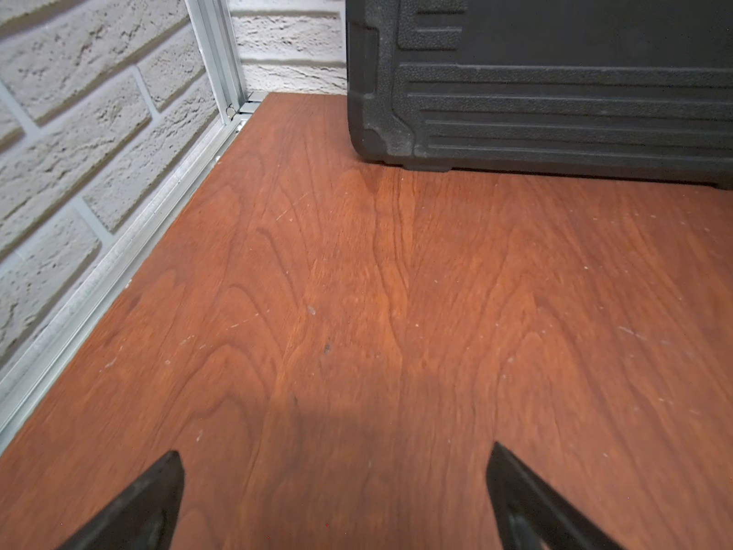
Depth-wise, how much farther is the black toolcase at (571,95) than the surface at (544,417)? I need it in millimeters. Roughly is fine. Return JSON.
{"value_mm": 62}
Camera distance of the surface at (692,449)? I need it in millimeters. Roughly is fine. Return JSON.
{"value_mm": 151}
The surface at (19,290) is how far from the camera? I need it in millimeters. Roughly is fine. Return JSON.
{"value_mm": 194}
